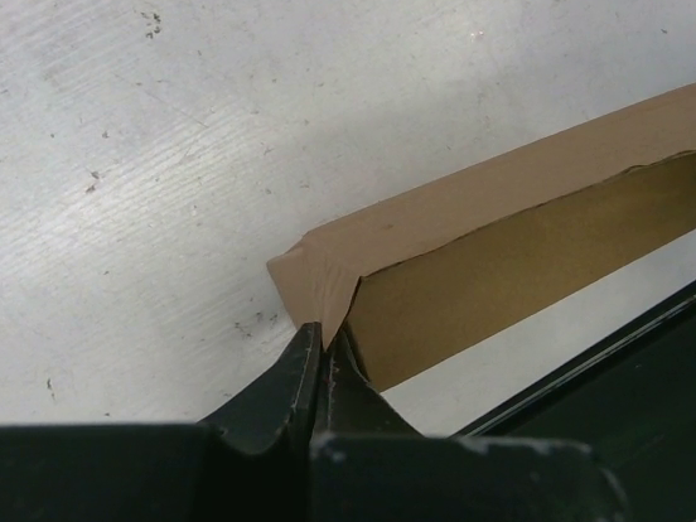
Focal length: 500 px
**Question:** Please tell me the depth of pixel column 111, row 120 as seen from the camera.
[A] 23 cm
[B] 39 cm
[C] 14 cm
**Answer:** A

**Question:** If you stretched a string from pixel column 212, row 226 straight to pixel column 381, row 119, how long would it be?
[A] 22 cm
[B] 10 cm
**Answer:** B

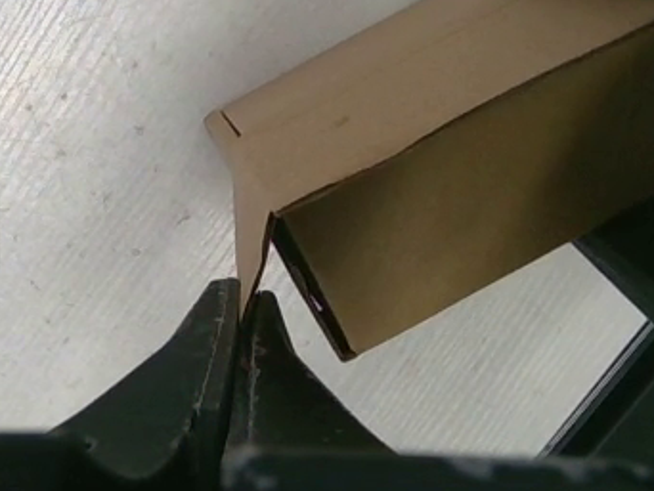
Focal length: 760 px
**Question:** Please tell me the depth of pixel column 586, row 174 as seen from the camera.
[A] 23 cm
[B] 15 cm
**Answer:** B

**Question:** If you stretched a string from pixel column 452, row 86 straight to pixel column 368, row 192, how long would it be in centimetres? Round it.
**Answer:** 3 cm.

